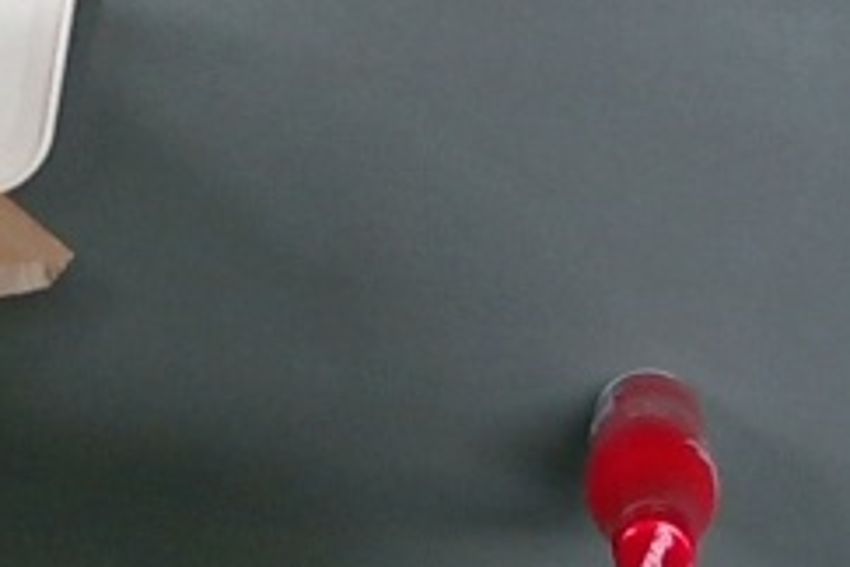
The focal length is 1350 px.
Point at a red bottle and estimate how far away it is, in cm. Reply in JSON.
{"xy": [652, 477], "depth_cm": 49.8}
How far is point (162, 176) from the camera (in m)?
0.643
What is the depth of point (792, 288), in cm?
63.7
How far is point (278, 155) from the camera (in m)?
0.641
